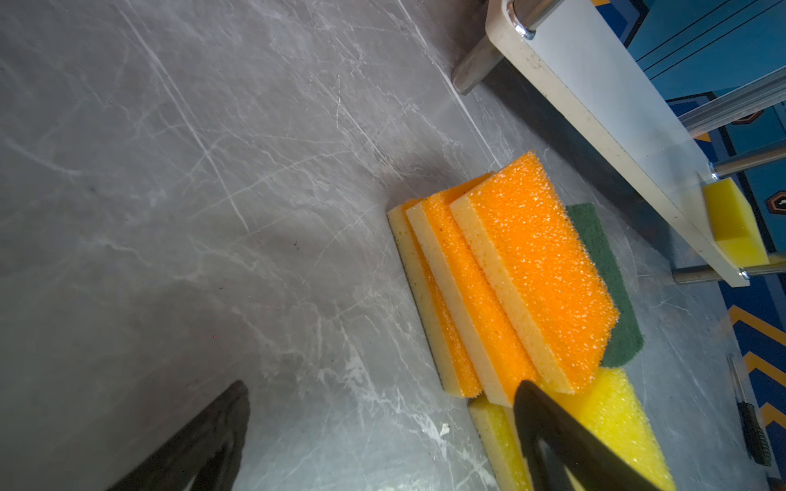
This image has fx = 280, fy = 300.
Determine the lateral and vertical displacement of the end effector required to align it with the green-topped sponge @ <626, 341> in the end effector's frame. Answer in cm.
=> right 17.8 cm, then down 6.2 cm
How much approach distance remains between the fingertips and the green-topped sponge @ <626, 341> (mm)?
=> 84 mm
